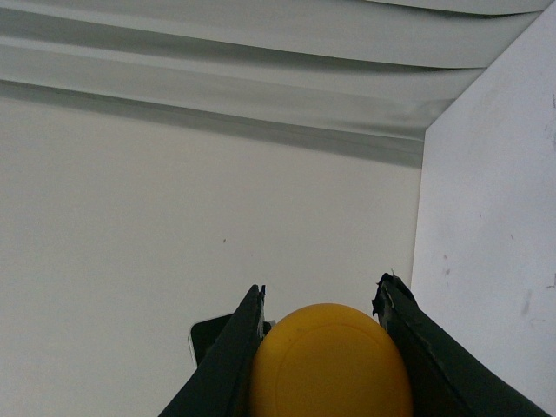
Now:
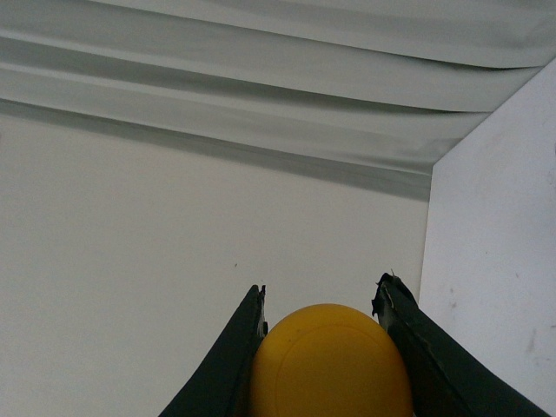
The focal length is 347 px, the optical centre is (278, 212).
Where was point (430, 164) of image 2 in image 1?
[422, 129]
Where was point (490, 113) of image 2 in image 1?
[484, 68]
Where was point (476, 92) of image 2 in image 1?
[470, 45]
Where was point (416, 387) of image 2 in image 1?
on the gripper
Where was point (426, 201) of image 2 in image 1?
[419, 168]
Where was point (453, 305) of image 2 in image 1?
[447, 271]
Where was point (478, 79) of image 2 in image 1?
[472, 30]
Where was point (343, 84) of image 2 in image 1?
[328, 41]
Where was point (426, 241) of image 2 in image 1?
[419, 208]
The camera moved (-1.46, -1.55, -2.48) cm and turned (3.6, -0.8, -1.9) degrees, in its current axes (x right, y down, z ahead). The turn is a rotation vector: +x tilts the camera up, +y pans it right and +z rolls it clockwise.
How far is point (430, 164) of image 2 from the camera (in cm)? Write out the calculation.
Match in image 1: (422, 129)
Lens distortion: small
Without the rotation = (422, 129) rotated by (-3.6, 0.8, 1.9) degrees = (428, 156)
Shift in y = 156 − 164 = -8 px, too small to triangulate
Depth by eye ≈ 80.9 cm
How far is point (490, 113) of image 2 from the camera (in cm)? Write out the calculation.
Match in image 1: (484, 68)
Lens distortion: small
Without the rotation = (484, 68) rotated by (-3.6, 0.8, 1.9) degrees = (490, 99)
Shift in y = 99 − 113 = -14 px
Pixels from centre = 99 − 212 = -113 px
Depth = (focal length × move down − pixels from centre × move ahead) ÷ shift = (347 × (-1.55) − (-113) × (-2.48)) ÷ (-14) = (-537.85 − 280.24) ÷ (-14) = -818.09 ÷ (-14) = 58.4 cm
